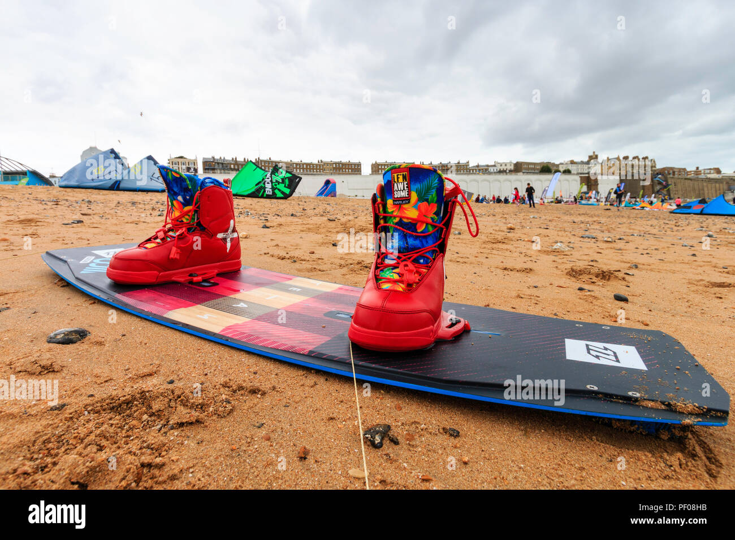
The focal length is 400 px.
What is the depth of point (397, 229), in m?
0.678
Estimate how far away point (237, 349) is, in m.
0.646
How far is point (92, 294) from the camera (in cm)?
83.3
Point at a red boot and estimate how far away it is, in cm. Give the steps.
Position in the image: (409, 263)
Opposite edges: (396, 349), (423, 166)
Size in pixels = √((423 − 396)² + (349 − 166)²) = 185 px
Actual size ≈ 30.0 cm
Depth = focal length × actual size ÷ size in pixels = 400 × 30.0 ÷ 185 = 64.9 cm
